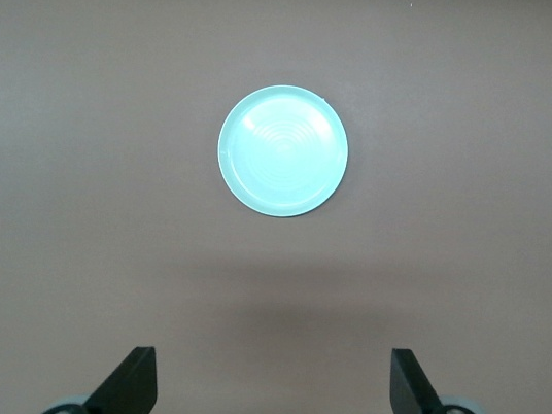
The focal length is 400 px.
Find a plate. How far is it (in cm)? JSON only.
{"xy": [281, 139], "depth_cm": 57.5}
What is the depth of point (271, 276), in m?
0.595
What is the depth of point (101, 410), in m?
0.114
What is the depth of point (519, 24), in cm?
54.1
